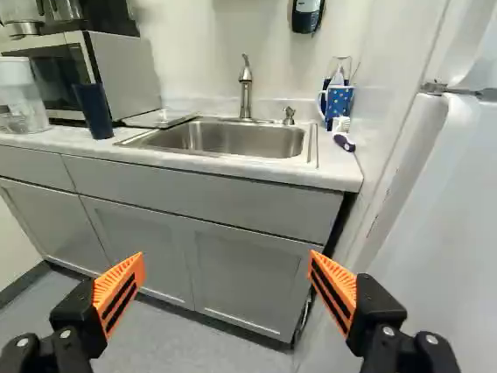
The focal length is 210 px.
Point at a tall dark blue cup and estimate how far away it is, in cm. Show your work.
Location: (93, 110)
Edge pixels: (83, 113), (107, 105)
Apparent size = √((107 − 83)² + (113 − 105)²) = 25 px
Real size ≈ 8.0 cm
Distance from the camera = focal length × real size ÷ apparent size = 210 × 8.0 ÷ 25 = 67.2 cm
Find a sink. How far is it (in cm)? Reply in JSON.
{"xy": [238, 141], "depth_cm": 96.1}
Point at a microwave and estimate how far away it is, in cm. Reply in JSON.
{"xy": [55, 77], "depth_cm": 79.1}
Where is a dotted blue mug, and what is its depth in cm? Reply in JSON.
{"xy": [339, 102], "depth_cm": 74.3}
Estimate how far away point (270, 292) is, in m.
0.745
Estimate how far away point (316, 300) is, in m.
0.689
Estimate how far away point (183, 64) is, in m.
1.017
